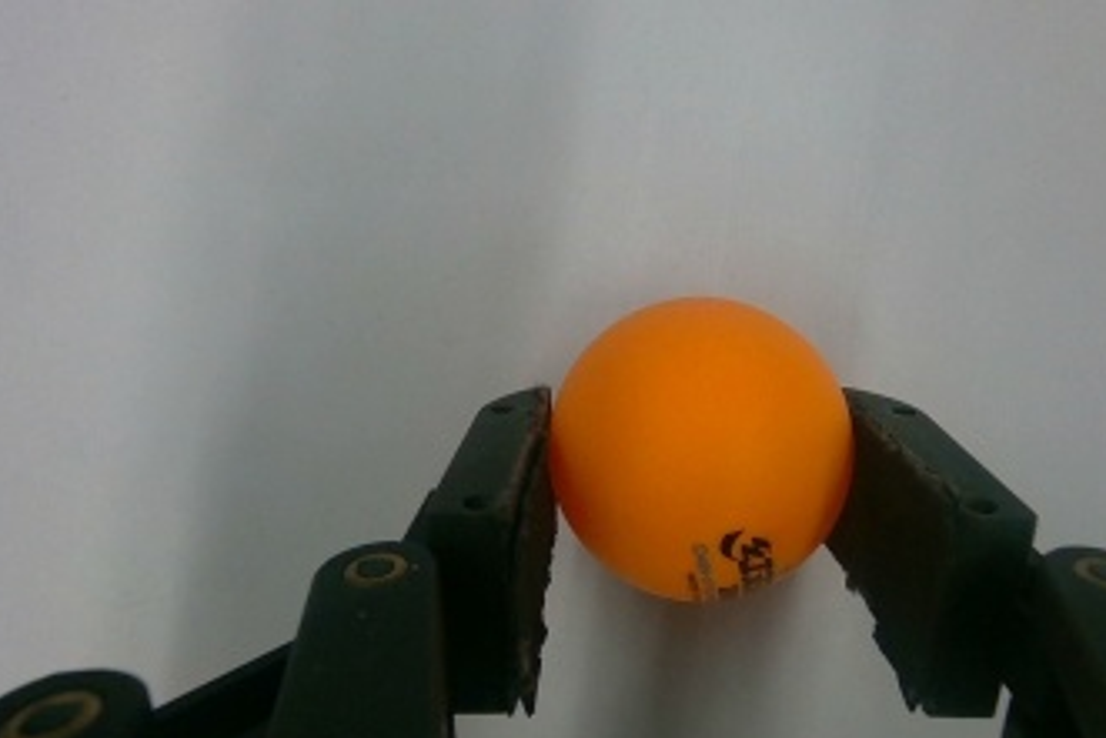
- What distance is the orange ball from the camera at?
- 73 mm
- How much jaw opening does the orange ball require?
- 34 mm
